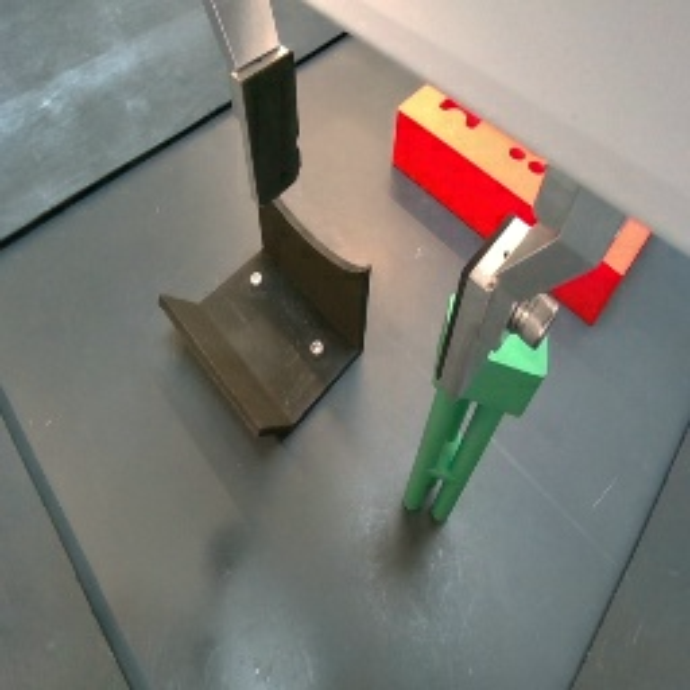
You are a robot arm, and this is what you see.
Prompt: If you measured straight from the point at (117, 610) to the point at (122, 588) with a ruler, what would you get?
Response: I get 9mm.

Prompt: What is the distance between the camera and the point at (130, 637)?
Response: Close to 250mm.

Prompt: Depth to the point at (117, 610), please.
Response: It's about 256mm away.

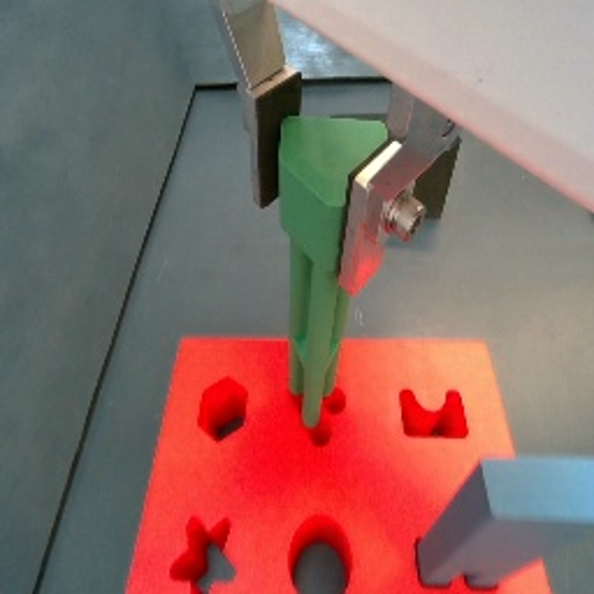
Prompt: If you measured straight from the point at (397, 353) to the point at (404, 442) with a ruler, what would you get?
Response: I get 50mm.

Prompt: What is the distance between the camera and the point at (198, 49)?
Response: Close to 550mm.

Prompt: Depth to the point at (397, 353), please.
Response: It's about 264mm away.

